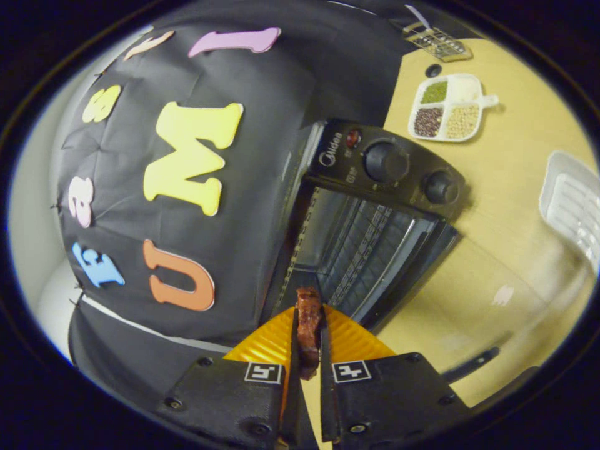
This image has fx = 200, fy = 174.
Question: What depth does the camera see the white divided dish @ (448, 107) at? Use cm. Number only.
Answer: 18.9

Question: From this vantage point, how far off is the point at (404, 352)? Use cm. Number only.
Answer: 20.2

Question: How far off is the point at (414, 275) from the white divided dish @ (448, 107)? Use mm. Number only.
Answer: 300

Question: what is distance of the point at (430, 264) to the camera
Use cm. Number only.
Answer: 19.9

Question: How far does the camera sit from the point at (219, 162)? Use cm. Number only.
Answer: 49.6

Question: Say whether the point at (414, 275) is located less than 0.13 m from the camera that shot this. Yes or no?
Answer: no

